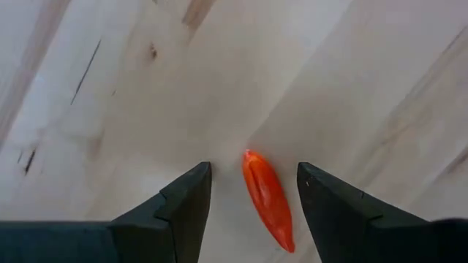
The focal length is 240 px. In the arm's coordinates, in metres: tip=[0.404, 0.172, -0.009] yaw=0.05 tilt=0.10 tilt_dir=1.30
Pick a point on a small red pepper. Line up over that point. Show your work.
Small red pepper: pixel (267, 197)
Where the gripper would land: (257, 174)
Gap right in the image ≈ 0.004 m
Gap up in the image ≈ -0.008 m
Image right, in the arm's axes = (cos(yaw), sin(yaw)) = (cos(0.05), sin(0.05)) = (0.999, 0.050)
Image up, in the arm's axes = (-sin(yaw), cos(yaw)) = (-0.050, 0.999)
Move = gap right · image right + gap up · image up = 0.004 · (0.999, 0.050) + (-0.008) · (-0.050, 0.999) = (0.004, -0.008) m
New position = tip + move = (0.404, 0.172) + (0.004, -0.008) = (0.408, 0.164) m
Length of the move = √(0.004² + (-0.008)²) = 0.009 m
Lined up before moving (within 0.02 m)? 0.009 < 0.02, so yes
